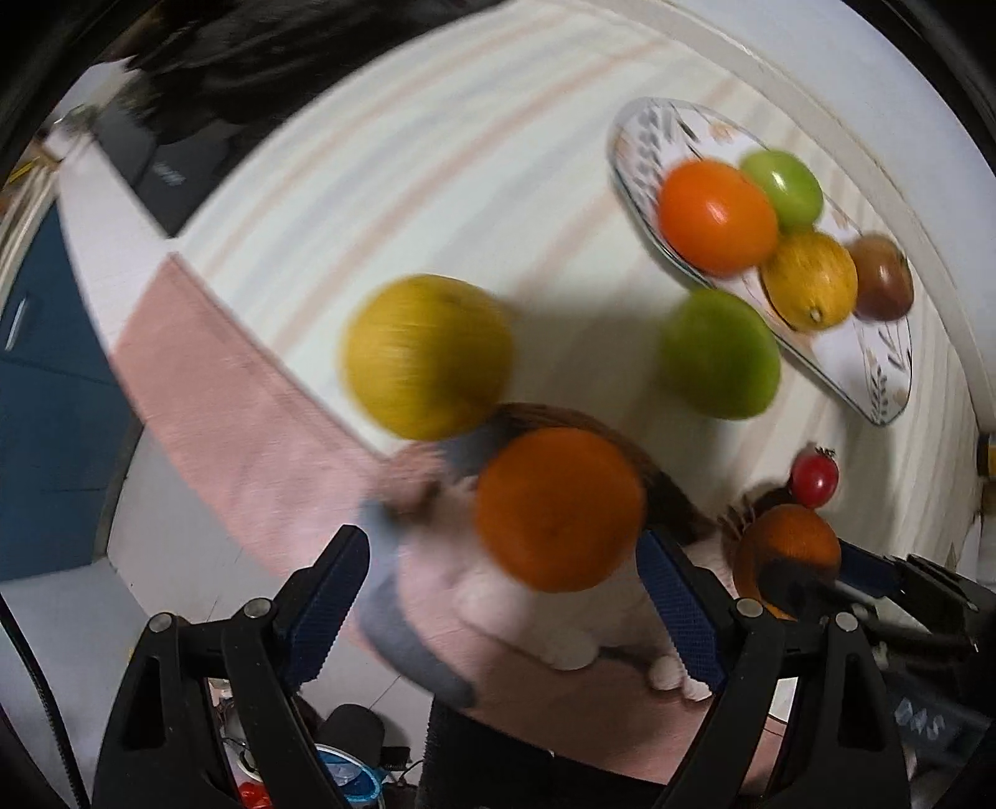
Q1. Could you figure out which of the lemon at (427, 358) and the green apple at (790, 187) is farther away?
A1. The green apple, I'd say.

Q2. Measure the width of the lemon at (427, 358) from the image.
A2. Roughly 5.5 centimeters.

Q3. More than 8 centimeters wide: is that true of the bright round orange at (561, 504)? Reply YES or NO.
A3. NO

